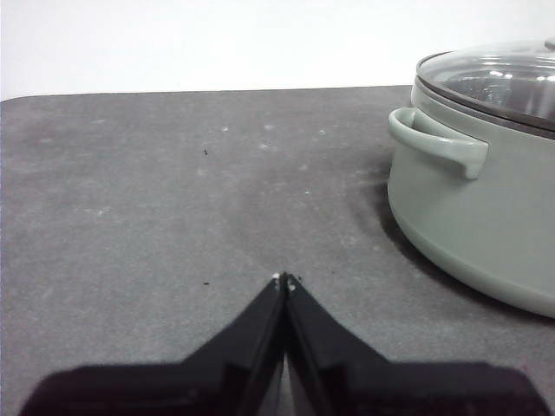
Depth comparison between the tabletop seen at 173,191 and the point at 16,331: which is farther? The tabletop seen at 173,191
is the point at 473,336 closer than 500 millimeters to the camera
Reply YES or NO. YES
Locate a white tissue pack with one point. Not in frame
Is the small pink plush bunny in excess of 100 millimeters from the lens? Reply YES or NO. No small pink plush bunny visible
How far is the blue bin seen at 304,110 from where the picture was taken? Can't see any blue bin
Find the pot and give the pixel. 486,217
